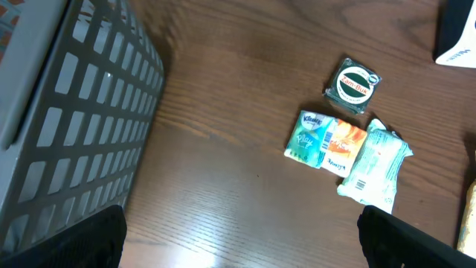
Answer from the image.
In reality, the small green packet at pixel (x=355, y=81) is 62 mm wide.
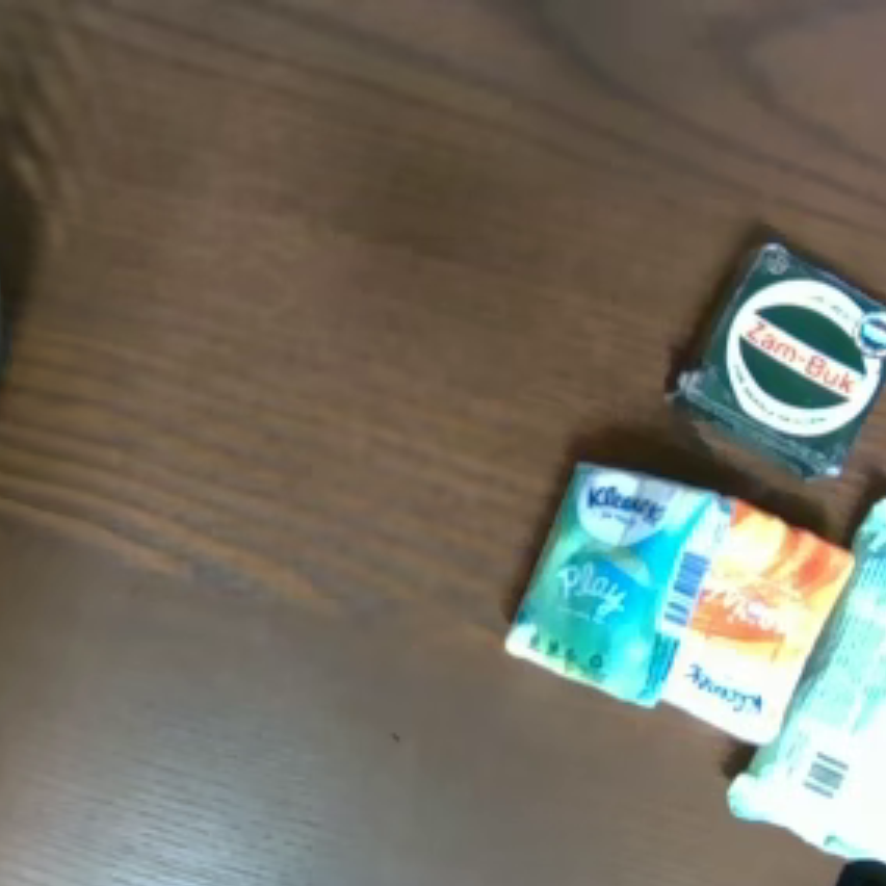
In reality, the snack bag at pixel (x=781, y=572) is 43 mm wide.
